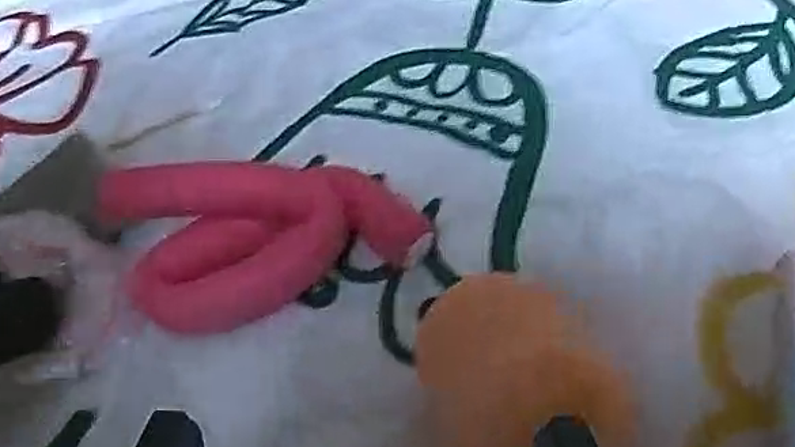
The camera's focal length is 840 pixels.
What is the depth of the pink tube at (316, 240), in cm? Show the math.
Actual span ≈ 7.6 cm
Endpoints: (149, 251), (428, 234)
Span in pixels = √((428 - 149)² + (251 - 234)²) = 280 px
Depth = focal length · actual span / span in pixels = 840 · 7.6 / 280 = 22.8 cm
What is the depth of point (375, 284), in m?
0.22
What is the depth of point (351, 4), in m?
0.32
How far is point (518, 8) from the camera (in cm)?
28.8
